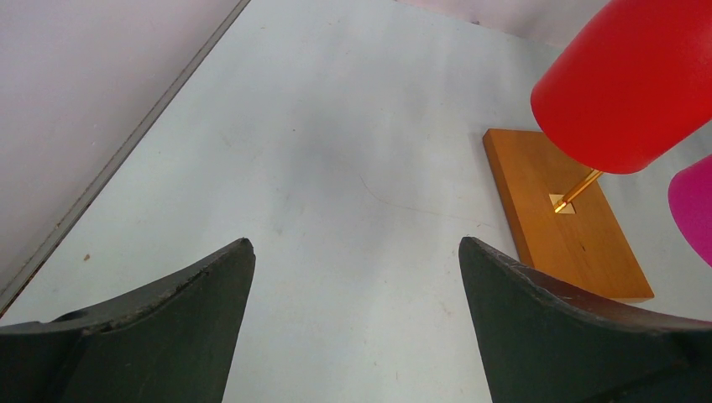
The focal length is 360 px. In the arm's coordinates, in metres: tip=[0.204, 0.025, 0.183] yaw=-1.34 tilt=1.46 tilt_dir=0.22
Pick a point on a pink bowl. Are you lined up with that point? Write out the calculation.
Pink bowl: pixel (690, 185)
Going straight down, the gripper lands at: (324, 340)
Error right in the image: about 0.181 m
Error up in the image: about 0.045 m
Image right, in the arm's axes = (cos(yaw), sin(yaw)) = (cos(-1.34), sin(-1.34)) = (0.229, -0.973)
Image up, in the arm's axes = (-sin(yaw), cos(yaw)) = (0.973, 0.229)
Move = error right * image right + error up * image up = 0.181 * (0.229, -0.973) + 0.045 * (0.973, 0.229) = (0.085, -0.166) m
Target = tip + move = (0.204, 0.025) + (0.085, -0.166) = (0.289, -0.141) m
Distance to move = sqrt(0.085^2 + (-0.166)^2) = 0.186 m
Lined up (within 0.02 m)? 0.186 >= 0.02, so no
